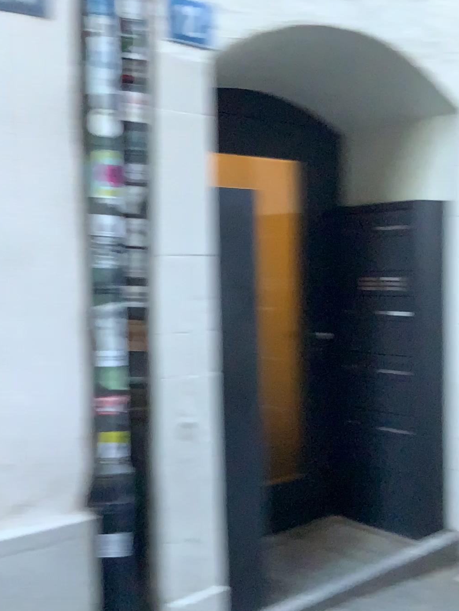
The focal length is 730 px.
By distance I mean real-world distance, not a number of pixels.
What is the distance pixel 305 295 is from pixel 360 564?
4.45ft

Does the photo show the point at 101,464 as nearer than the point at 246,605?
Yes

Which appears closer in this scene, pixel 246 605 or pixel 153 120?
pixel 153 120

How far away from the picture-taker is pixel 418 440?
3912 mm

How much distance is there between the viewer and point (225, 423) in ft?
8.81

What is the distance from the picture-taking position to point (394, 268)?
12.8 feet

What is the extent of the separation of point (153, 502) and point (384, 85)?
227 centimetres

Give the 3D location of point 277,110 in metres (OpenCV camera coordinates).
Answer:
(0.23, -0.96, 3.61)

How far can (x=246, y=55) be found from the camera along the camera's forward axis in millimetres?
3214

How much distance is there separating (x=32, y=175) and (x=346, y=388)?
2133 millimetres

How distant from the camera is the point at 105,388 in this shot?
100.0 inches

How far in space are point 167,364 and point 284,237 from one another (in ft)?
2.58

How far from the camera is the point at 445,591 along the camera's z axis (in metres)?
3.36

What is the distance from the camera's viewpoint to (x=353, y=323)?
3716mm

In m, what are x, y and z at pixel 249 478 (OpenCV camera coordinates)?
(0.08, 0.67, 2.83)

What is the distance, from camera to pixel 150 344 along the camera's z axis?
2.58 meters

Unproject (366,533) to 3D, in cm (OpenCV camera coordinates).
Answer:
(71, 118, 381)

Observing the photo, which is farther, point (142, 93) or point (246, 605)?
point (246, 605)

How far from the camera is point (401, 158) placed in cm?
387

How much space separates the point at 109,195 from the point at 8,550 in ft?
3.91

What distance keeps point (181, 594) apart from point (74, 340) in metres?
1.12
